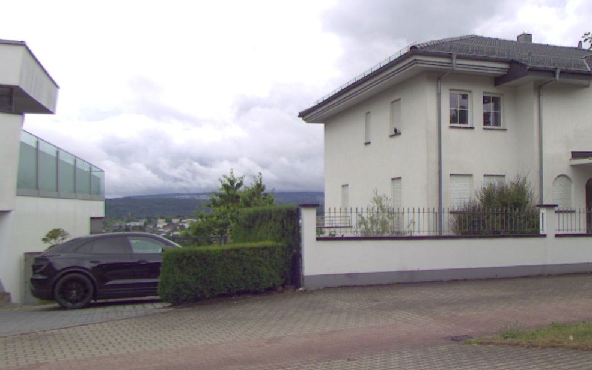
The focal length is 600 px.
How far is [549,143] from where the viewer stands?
66.5ft

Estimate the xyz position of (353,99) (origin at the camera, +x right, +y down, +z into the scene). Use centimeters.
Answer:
(247, -349, 2536)

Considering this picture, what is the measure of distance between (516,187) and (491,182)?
7.67ft

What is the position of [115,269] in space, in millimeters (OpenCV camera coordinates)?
(-3879, 1780, 13312)

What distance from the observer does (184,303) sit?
447 inches

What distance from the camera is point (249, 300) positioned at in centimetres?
1195

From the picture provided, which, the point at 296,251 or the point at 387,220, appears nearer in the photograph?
the point at 296,251

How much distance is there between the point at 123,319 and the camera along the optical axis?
9.80m

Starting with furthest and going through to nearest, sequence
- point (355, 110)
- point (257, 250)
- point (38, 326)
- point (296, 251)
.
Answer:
1. point (355, 110)
2. point (296, 251)
3. point (257, 250)
4. point (38, 326)

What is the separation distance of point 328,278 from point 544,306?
189 inches

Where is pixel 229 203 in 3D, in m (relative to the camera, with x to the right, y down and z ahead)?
(-3.09, 0.87, 28.81)

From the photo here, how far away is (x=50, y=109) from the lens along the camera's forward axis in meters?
24.3

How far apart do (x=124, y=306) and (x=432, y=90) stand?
40.8ft

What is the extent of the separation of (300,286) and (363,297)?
1981mm

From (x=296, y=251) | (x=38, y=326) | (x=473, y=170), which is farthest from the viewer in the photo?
(x=473, y=170)

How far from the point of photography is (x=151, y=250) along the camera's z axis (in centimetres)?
1361

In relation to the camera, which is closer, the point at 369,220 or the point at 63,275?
the point at 63,275

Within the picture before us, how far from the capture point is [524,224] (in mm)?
18190

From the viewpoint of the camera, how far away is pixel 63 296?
1305 centimetres

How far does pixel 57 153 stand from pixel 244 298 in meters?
12.5

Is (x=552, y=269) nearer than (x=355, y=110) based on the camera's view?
Yes

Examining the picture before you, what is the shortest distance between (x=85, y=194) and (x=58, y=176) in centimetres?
239

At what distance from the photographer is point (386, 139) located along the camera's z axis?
77.3 ft
